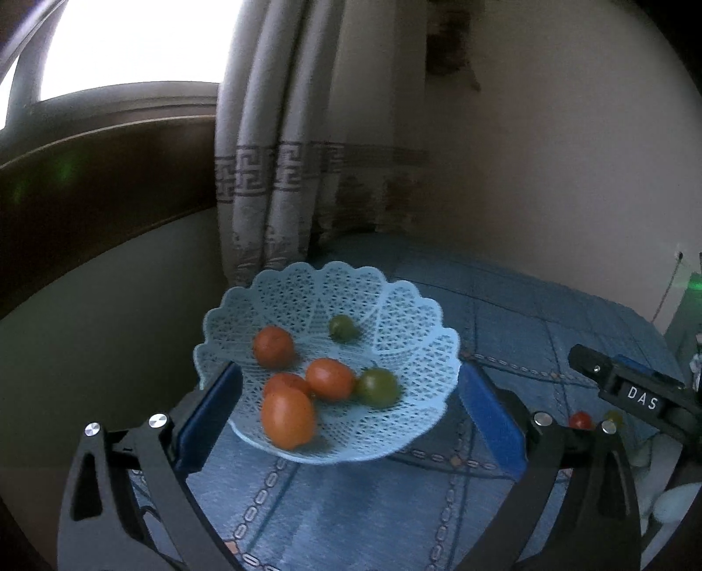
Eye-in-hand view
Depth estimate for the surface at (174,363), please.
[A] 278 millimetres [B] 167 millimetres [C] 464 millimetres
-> [A] 278 millimetres
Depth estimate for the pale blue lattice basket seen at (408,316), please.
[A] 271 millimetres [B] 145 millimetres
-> [A] 271 millimetres
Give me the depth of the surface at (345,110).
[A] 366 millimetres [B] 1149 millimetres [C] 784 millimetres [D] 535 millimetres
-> [A] 366 millimetres
